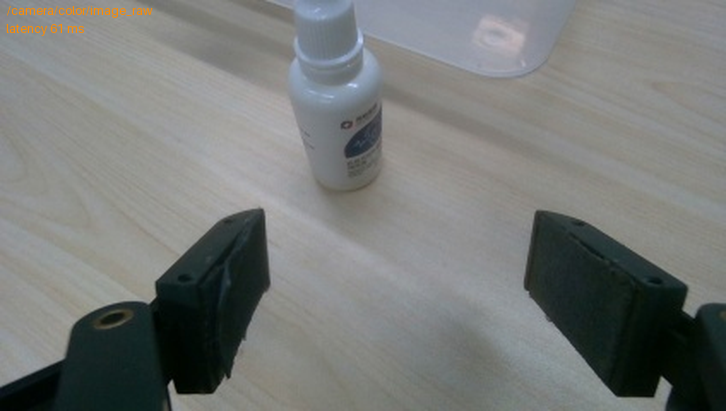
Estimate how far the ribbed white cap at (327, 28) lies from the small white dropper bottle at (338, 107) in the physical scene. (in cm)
2.3 centimeters
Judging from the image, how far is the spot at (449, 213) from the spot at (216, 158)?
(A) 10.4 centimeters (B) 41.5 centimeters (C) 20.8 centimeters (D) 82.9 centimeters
A
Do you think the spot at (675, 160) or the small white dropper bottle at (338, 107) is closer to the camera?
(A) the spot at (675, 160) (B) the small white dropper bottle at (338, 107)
B
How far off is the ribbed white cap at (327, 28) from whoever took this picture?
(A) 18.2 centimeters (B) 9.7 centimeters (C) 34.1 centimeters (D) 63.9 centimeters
B
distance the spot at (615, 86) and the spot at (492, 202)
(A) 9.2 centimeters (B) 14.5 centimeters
A
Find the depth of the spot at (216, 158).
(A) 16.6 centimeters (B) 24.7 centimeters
A
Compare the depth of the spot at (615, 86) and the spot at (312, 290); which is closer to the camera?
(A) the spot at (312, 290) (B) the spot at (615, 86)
A
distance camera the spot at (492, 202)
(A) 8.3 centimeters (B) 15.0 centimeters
B
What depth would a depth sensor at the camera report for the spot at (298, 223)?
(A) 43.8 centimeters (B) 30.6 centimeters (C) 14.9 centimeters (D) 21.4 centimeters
C
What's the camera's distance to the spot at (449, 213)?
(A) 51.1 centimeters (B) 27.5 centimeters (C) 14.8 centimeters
C
